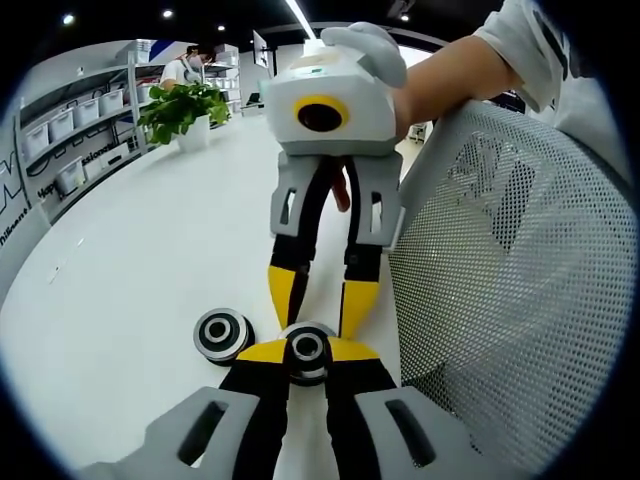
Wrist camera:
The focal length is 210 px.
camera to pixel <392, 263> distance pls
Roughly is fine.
24 centimetres

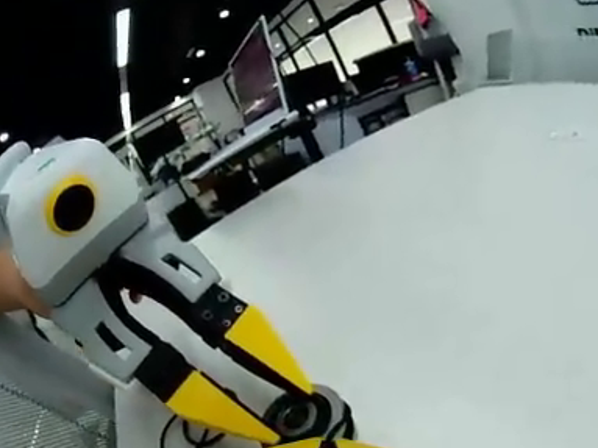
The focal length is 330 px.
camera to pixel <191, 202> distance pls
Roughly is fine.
325 centimetres

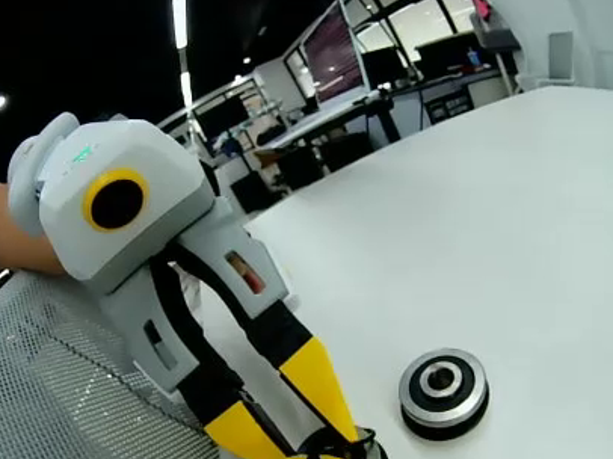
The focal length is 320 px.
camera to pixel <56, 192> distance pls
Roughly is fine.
10 centimetres

